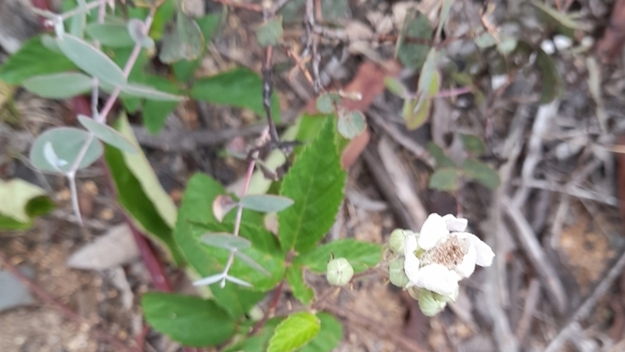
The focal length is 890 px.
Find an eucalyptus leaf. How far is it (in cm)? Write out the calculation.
Location: (59, 84)
Endpoints: (22, 86), (91, 83)
Span in the image = √((91 − 22)² + (86 − 83)²) = 69 px
Actual span ≈ 2.2 cm
Distance = focal length × actual span / span in the image = 890 × 2.2 / 69 = 28.4 cm
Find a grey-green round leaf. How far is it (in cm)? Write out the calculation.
Location: (63, 150)
Endpoints: (29, 154), (101, 144)
Span in the image = √((101 − 29)² + (154 − 144)²) = 73 px
Actual span ≈ 2.3 cm
Distance = focal length × actual span / span in the image = 890 × 2.3 / 73 = 28.0 cm
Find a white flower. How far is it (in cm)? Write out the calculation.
Location: (443, 255)
Endpoints: (406, 274), (477, 237)
Span in the image = √((477 − 406)² + (274 − 237)²) = 80 px
Actual span ≈ 2.2 cm
Distance = focal length × actual span / span in the image = 890 × 2.2 / 80 = 24.5 cm
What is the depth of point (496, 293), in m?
0.397
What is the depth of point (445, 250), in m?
0.247
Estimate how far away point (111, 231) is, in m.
0.345
